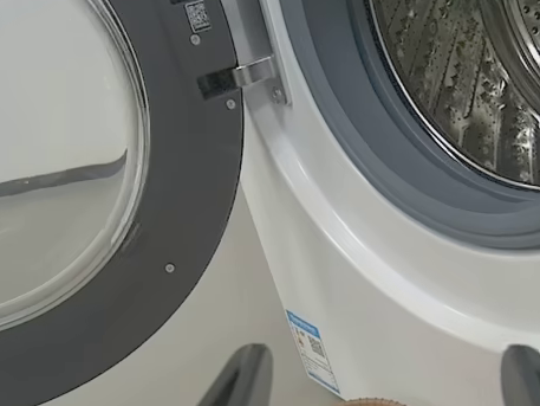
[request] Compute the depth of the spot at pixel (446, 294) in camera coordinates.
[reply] approximately 465 mm
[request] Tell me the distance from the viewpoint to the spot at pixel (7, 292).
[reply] approximately 510 mm
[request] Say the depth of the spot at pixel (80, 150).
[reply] approximately 502 mm
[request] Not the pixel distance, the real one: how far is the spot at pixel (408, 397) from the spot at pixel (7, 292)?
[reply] approximately 374 mm
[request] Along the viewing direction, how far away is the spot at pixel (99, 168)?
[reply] approximately 510 mm
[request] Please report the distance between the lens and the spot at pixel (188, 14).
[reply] approximately 510 mm
